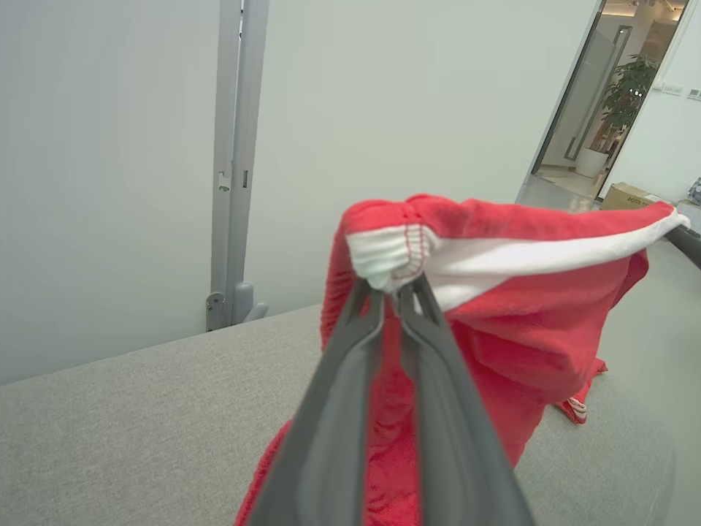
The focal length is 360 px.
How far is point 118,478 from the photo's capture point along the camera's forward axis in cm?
29.9

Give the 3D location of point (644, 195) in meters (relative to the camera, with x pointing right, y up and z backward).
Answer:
(2.509, 0.575, -2.790)

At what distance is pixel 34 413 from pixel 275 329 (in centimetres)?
24.5

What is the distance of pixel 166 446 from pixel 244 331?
0.160 metres

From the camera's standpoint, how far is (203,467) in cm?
31.8

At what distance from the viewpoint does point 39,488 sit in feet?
0.922

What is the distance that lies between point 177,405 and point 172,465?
0.061 metres

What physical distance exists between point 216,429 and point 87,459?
10.1 cm

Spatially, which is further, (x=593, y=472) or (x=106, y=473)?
(x=593, y=472)

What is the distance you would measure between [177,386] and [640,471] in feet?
1.741

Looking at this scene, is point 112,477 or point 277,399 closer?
point 112,477

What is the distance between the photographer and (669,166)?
273.5cm

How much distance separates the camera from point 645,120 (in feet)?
9.316

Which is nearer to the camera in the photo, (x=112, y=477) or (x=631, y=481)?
(x=112, y=477)

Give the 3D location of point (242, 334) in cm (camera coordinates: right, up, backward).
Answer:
(-13.3, -8.9, -46.1)

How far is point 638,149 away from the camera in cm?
290.1

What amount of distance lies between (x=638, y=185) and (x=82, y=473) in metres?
3.939

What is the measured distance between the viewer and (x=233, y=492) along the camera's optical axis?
30.5 centimetres

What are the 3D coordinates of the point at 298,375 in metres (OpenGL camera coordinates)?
(-0.059, -0.130, -0.422)

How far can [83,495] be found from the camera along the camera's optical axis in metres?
0.283

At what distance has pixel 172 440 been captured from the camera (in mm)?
333
